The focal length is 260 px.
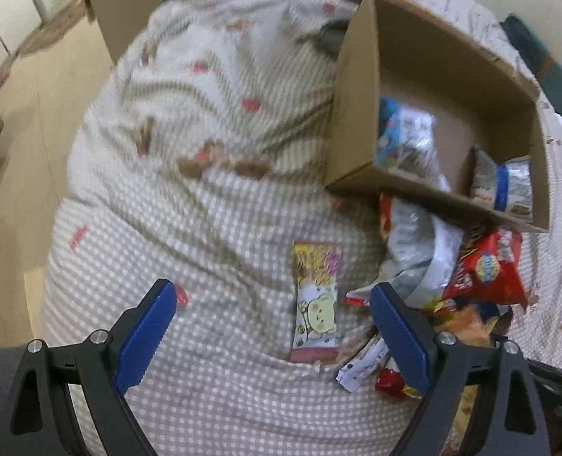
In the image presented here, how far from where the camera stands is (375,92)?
145 millimetres

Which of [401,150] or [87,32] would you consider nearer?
[401,150]

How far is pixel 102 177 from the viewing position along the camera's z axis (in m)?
0.198

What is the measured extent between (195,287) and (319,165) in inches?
6.01

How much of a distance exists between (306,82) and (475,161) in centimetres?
24.7

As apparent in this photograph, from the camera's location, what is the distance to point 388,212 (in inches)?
7.24

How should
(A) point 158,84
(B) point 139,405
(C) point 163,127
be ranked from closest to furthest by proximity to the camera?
1. (B) point 139,405
2. (C) point 163,127
3. (A) point 158,84

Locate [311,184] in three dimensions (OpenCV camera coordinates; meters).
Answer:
(0.027, -0.038, 0.224)

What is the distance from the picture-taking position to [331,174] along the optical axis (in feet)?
0.710

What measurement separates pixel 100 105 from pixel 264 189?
10.78 inches

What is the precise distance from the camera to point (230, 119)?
0.782 feet

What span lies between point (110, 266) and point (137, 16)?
0.750 meters

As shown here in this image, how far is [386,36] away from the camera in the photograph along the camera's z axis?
0.201m

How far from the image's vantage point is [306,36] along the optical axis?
290 millimetres

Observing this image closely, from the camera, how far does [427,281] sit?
15.8cm

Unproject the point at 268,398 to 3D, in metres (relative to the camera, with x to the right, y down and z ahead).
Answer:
(-0.009, 0.134, 0.171)

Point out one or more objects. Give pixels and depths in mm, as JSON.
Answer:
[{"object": "pink-and-yellow bear-print bar wrapper", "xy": [316, 305], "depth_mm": 186}]

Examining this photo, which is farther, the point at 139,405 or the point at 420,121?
the point at 420,121
